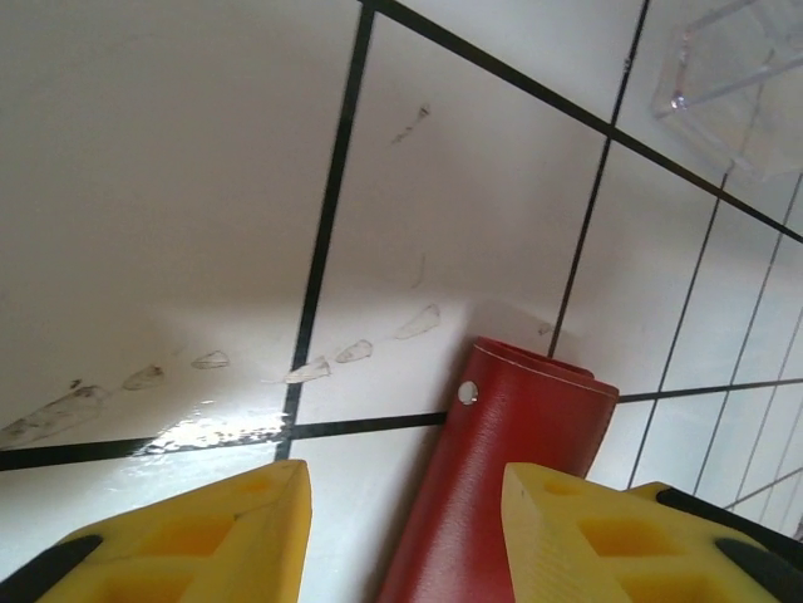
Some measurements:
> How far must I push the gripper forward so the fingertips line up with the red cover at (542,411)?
Approx. 4.5 cm.
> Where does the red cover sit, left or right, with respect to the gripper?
Right, I think.
